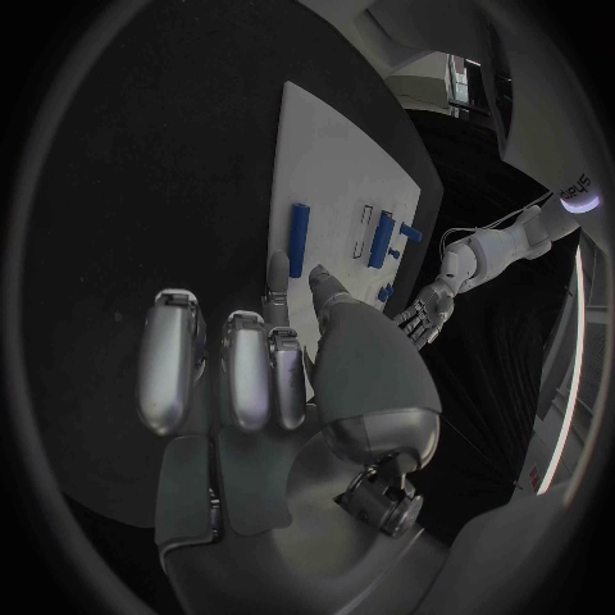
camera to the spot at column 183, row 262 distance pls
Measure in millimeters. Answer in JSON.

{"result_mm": 97}

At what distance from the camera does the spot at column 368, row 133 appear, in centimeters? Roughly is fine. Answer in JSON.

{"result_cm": 15}

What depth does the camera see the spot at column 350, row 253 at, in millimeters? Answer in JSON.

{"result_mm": 220}

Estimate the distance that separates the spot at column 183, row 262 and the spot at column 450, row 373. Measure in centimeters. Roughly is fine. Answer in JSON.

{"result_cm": 123}

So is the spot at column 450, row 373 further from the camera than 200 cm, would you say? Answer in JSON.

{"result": false}

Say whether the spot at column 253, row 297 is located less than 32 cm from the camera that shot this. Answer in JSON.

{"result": true}

